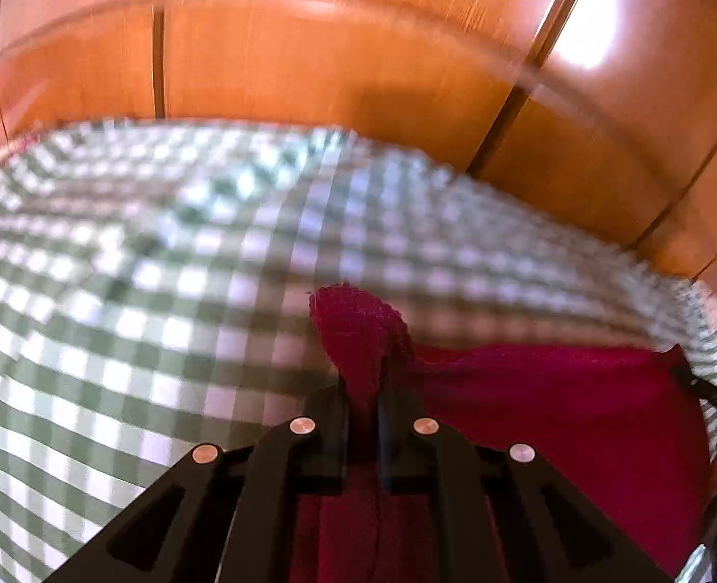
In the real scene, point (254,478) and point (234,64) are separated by 36.2 centimetres, point to point.
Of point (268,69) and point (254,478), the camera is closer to point (254,478).
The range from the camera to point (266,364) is 14.8 centimetres.
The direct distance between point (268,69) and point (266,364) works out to 29.9 centimetres.
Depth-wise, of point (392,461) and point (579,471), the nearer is point (392,461).
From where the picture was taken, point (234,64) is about 25.1 centimetres away.
